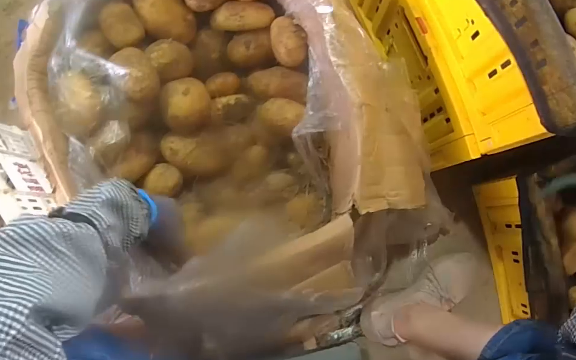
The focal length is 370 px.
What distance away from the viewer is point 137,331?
414 millimetres

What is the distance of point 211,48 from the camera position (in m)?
0.59

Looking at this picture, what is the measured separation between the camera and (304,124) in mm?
491

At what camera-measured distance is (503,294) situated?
64.2 cm

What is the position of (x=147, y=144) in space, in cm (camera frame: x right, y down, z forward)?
(-22.2, -6.1, 56.5)

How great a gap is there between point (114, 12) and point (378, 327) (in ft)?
2.19

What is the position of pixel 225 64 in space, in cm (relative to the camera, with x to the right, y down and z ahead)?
(-10.2, -19.9, 60.8)

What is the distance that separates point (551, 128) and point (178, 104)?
0.47 metres

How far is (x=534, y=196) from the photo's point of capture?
463 millimetres

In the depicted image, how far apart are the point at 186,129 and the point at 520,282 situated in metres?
0.66

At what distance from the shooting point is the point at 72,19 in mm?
441

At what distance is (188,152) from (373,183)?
289mm

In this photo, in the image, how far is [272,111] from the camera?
0.55 metres

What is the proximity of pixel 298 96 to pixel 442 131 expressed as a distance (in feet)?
0.72

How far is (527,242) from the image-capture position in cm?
50.5

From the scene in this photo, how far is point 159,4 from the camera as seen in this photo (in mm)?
512

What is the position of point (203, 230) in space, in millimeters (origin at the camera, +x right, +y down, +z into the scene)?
(-129, 78, 560)
